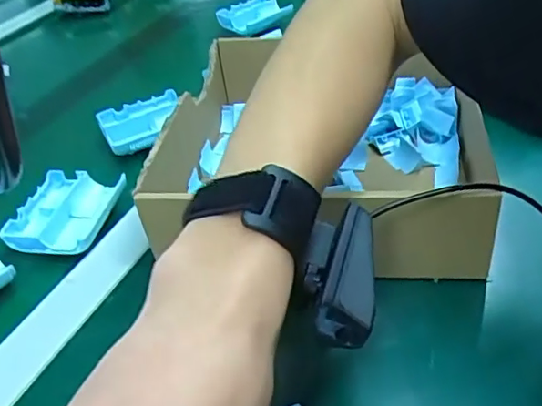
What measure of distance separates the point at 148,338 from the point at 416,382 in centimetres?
18.0

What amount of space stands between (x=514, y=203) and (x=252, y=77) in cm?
31.9

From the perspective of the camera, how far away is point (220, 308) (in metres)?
0.218

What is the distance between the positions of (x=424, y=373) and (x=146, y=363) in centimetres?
18.8

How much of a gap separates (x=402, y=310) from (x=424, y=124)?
0.628 feet

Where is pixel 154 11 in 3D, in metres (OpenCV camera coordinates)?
(-0.189, -0.314, 0.945)

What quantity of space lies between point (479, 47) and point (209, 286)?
173 mm

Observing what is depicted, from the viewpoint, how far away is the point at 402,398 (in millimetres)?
316

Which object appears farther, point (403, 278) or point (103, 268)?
point (103, 268)

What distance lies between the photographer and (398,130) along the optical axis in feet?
1.597

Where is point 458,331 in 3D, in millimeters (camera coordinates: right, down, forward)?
(119, 81, 350)

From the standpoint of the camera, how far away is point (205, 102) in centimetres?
48.6

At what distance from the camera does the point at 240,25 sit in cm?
70.3

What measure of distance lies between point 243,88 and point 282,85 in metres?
0.296

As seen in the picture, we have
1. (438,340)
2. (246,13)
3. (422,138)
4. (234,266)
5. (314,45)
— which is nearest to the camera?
(234,266)

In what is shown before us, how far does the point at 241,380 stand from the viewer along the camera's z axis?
0.206 metres

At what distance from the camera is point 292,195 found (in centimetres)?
24.5

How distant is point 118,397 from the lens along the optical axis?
0.195 metres

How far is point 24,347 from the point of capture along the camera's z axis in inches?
14.81

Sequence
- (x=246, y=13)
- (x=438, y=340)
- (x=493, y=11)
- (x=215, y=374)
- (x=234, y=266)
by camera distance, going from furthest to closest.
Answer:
(x=246, y=13)
(x=438, y=340)
(x=493, y=11)
(x=234, y=266)
(x=215, y=374)

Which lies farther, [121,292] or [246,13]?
[246,13]

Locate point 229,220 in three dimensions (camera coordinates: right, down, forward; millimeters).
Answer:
(-18, 8, 244)
